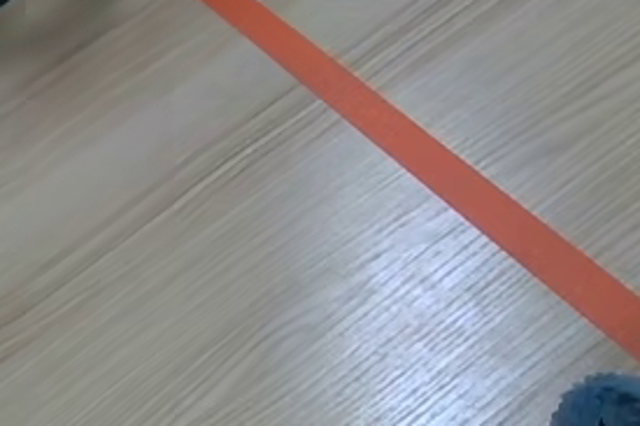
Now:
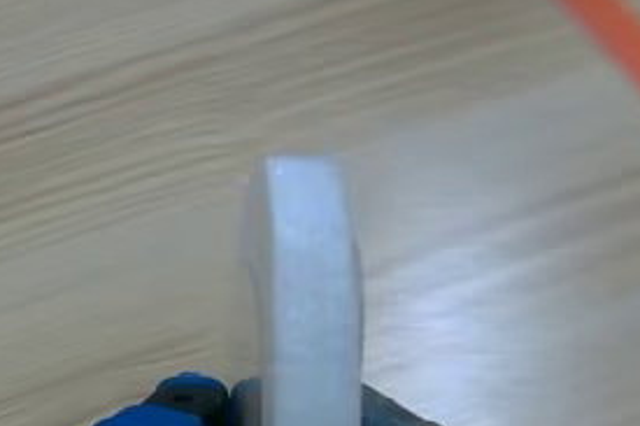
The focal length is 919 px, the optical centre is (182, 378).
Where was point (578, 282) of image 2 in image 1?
[235, 184]
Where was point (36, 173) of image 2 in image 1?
out of view
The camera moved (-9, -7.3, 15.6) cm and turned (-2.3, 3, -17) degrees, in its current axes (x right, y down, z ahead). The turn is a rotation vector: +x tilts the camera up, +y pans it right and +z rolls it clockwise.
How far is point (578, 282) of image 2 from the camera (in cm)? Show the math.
Match in image 1: (235, 184)
Lens distortion: small
Without the rotation = (235, 184) rotated by (2.3, -3, 17) degrees = (248, 163)
Shift in x = 248 - 578 = -330 px
Pixels from centre = 248 - 182 = 66 px
Depth = (focal length · move right - pixels from centre · move ahead) / shift = (919 · (-9) - 66 · 15.6) / (-330) = (-8271 - 1029.6) / (-330) = -9300.6 / (-330) = 28.2 cm
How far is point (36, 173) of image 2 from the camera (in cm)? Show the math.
Match in image 1: out of view, so can't triangulate
Depth by eye ≈ 33.1 cm
